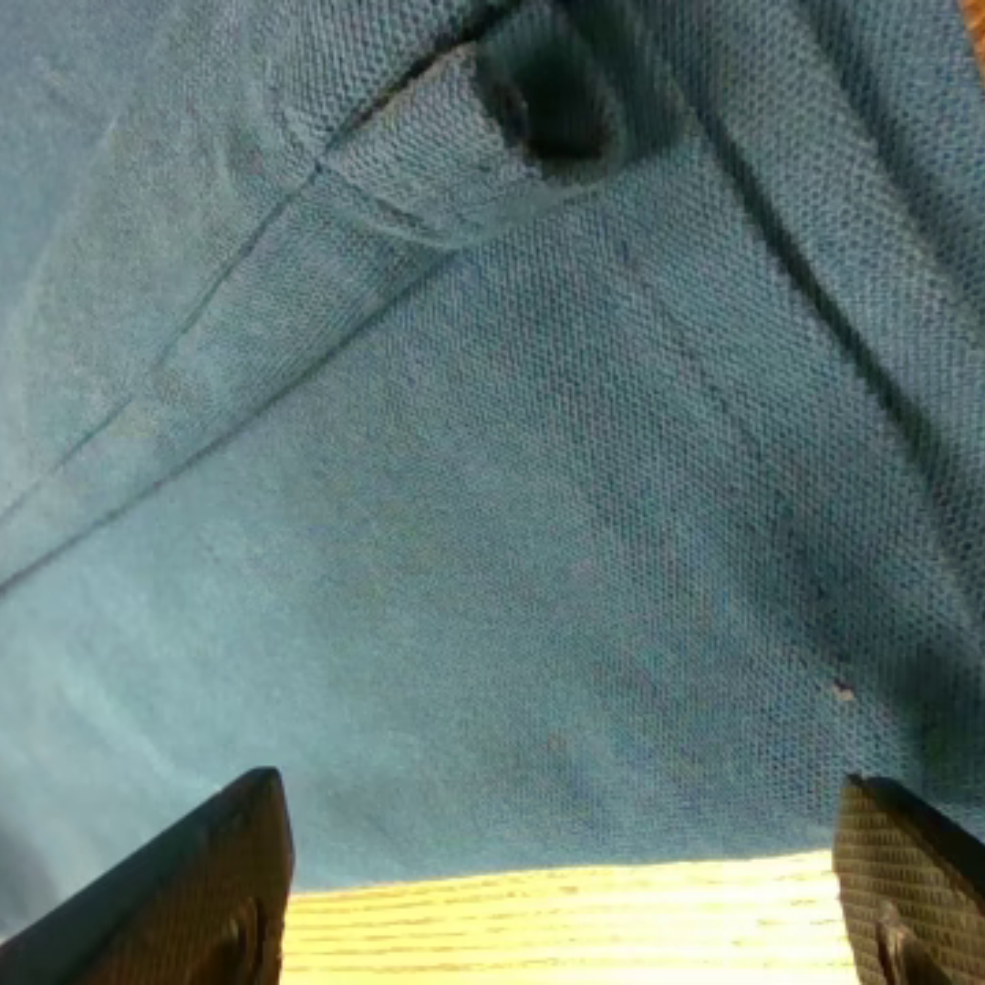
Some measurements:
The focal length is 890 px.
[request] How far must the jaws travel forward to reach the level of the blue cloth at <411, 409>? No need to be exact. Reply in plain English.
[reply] Along where the gripper points, the separation between its tips and the blue cloth at <411, 409> is 6 cm.
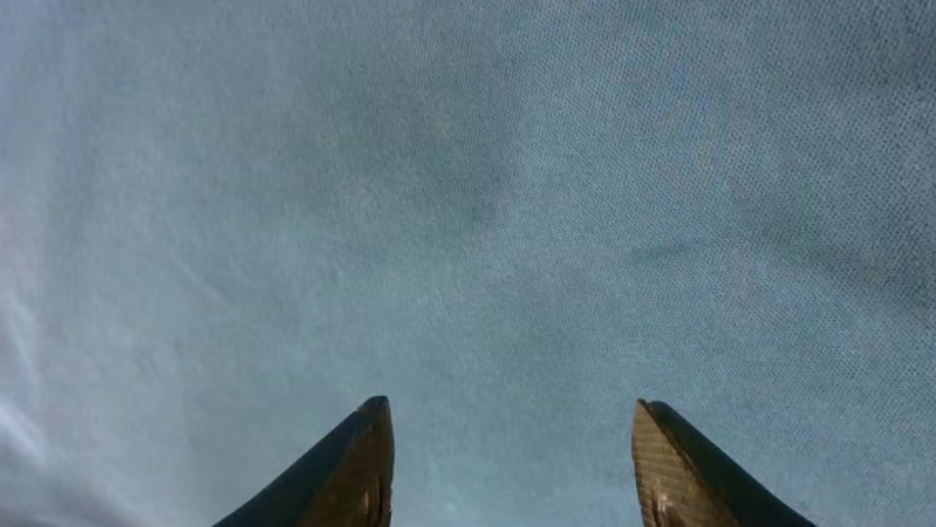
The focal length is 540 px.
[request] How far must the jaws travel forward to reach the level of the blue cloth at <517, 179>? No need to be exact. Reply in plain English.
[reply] Along where the gripper points, the separation between its tips and the blue cloth at <517, 179> is 8 cm.
